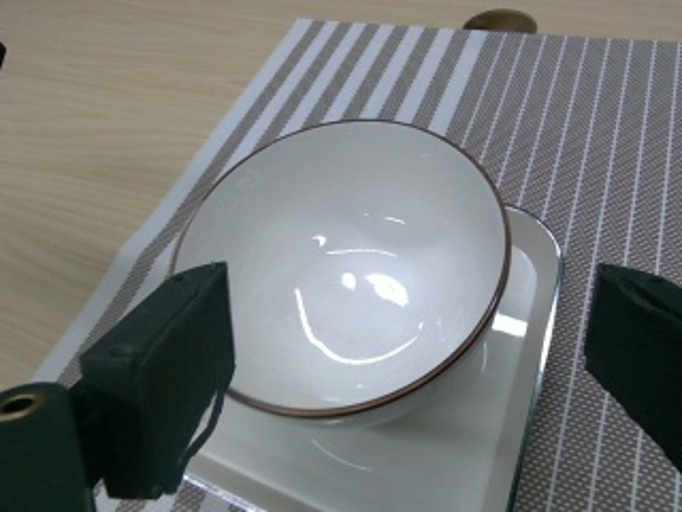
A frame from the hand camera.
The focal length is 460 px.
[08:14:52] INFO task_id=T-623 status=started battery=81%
What's the distance to the grey-and-white striped placemat at pixel 653,129 from the camera position?
=> 234 millimetres
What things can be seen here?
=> A bowl, a white tray, a striped placemat, a wooden surface and a dark gripper are in view.
Is it the white square plate at pixel 429,466 or the spot at pixel 303,41 that's farther from the camera?
=> the spot at pixel 303,41
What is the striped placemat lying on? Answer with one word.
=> Table
Is the distance from the camera to the spot at pixel 216,212 greater than the distance to the spot at pixel 143,272? Yes or no?
=> no
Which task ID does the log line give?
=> The task ID in the log line is T-623.
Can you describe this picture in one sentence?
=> A white bowl with a brown rim sits on a white tray over a grey-and-white striped placemat, with a dark gripper's jaws on either side.
